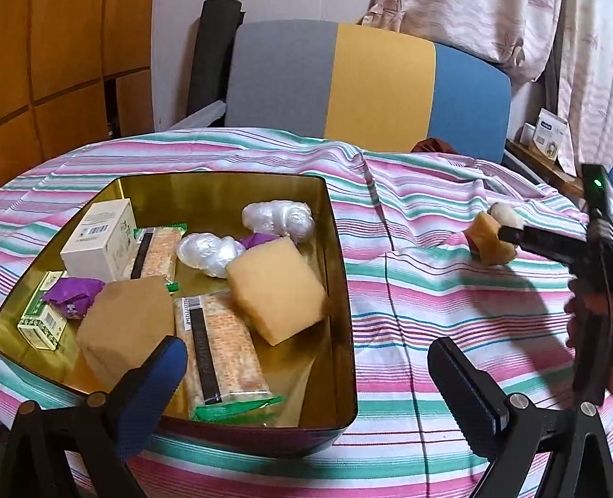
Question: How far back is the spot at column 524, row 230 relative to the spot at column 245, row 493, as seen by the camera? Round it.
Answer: 10 cm

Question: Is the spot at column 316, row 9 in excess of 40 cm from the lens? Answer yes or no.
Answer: yes

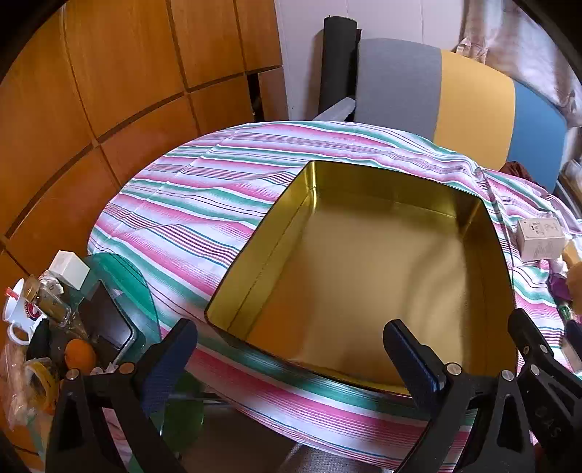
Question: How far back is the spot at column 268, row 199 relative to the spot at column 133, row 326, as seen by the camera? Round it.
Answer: 12 cm

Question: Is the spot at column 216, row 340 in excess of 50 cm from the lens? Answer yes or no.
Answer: no

